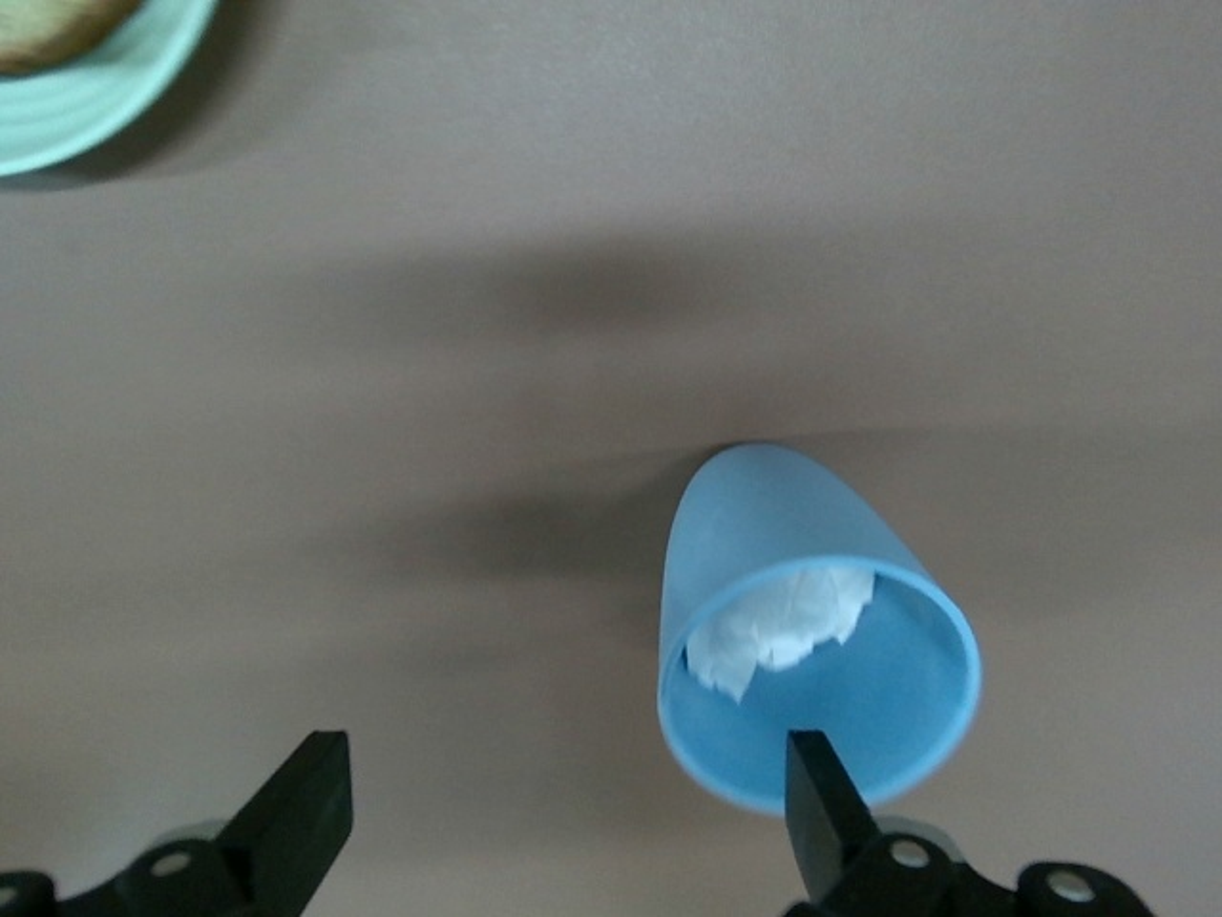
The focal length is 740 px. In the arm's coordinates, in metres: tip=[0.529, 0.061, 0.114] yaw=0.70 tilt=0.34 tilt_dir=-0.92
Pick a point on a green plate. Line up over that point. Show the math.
Green plate: at (62, 109)
Where the gripper would land: (592, 498)
Gap right in the image: about -0.148 m
Gap up in the image: about 0.134 m
Image right, in the arm's axes = (cos(yaw), sin(yaw)) = (cos(0.70), sin(0.70)) = (0.765, 0.644)
Image up, in the arm's axes = (-sin(yaw), cos(yaw)) = (-0.644, 0.765)
Move = gap right * image right + gap up * image up = -0.148 * (0.765, 0.644) + 0.134 * (-0.644, 0.765) = (-0.200, 0.007) m
Goal = tip + move = (0.529, 0.061) + (-0.200, 0.007) = (0.329, 0.068) m
Distance to move = sqrt((-0.200)^2 + 0.007^2) = 0.200 m
Already lined up (within 0.02 m)? 0.200 >= 0.02, so no
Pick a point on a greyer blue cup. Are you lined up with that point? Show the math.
Greyer blue cup: at (766, 514)
Where the gripper would land: (592, 498)
Gap right in the image: about 0.052 m
Gap up in the image: about 0.027 m, ignoring height (the point only appears below the landing spot because of the viewpoint)
Image right, in the arm's axes = (cos(yaw), sin(yaw)) = (cos(0.70), sin(0.70)) = (0.765, 0.644)
Image up, in the arm's axes = (-sin(yaw), cos(yaw)) = (-0.644, 0.765)
Move = gap right * image right + gap up * image up = 0.052 * (0.765, 0.644) + 0.027 * (-0.644, 0.765) = (0.022, 0.054) m
Goal = tip + move = (0.529, 0.061) + (0.022, 0.054) = (0.551, 0.115) m
Distance to move = sqrt(0.022^2 + 0.054^2) = 0.058 m
Lined up (within 0.02 m)? 0.058 >= 0.02, so no
